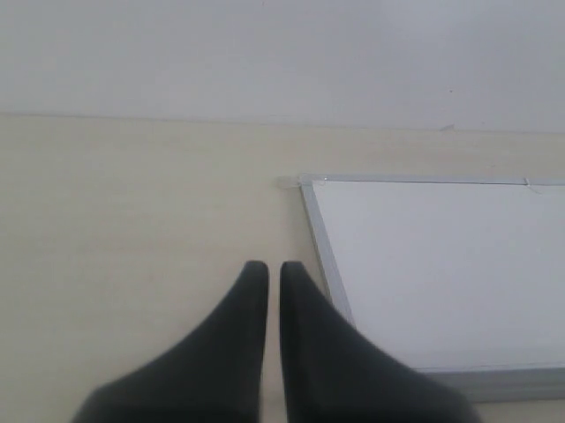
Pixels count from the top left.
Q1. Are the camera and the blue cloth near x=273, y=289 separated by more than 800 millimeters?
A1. no blue cloth visible

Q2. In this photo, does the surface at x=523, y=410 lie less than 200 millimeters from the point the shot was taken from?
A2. nope

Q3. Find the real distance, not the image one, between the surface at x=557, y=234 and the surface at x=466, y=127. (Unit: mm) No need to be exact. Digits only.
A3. 289

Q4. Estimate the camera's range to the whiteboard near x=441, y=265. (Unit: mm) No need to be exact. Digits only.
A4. 425

